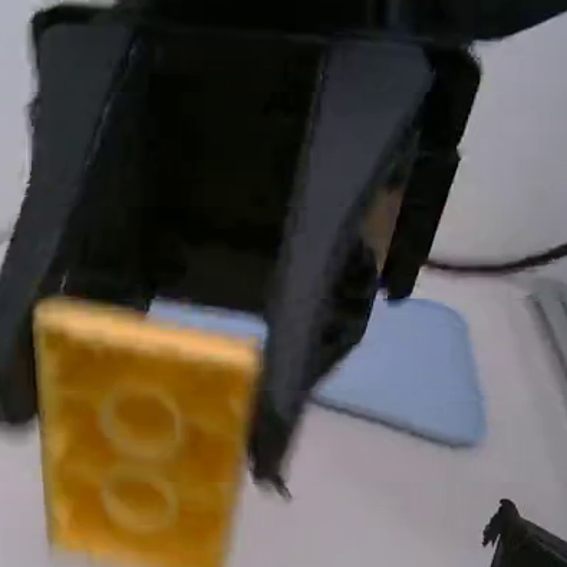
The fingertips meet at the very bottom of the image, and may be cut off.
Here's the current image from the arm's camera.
For the jaws to point directly at the yellow block @ (144, 452), the camera frame direction is up.
The horizontal offset in the image from the tool tip to the yellow block @ (144, 452) is 1.0 cm to the left.
